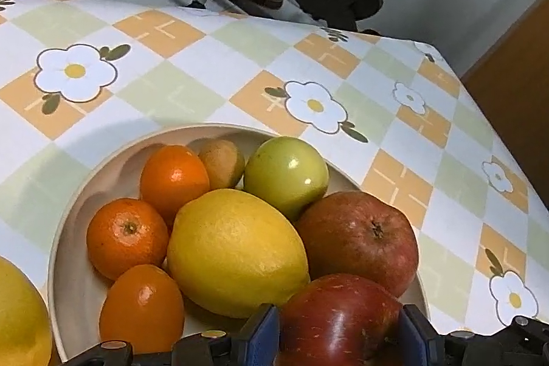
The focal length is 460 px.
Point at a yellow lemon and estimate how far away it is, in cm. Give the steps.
Location: (235, 256)
Edges: (182, 290), (285, 218)
Size in pixels = √((285 - 182)² + (290 - 218)²) = 126 px
True size ≈ 5.4 cm
Depth = focal length × true size / size in pixels = 460 × 5.4 / 126 = 19.7 cm
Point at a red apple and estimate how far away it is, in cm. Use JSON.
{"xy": [340, 360], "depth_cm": 14.0}
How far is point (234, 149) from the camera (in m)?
0.238
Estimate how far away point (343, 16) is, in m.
1.103
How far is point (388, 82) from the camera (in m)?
0.429
